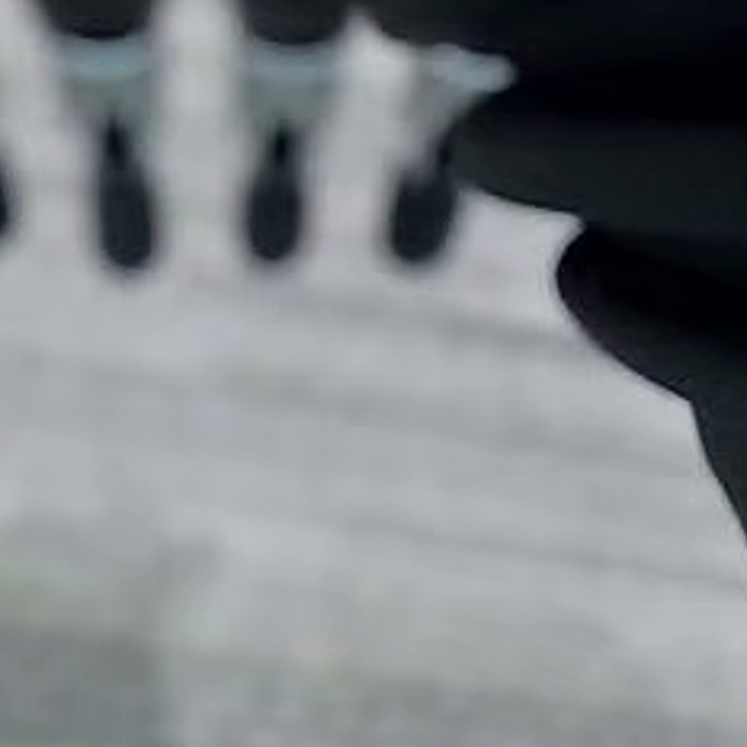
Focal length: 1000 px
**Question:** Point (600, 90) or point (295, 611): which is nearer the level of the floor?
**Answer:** point (295, 611)

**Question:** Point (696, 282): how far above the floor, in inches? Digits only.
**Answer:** 8.4

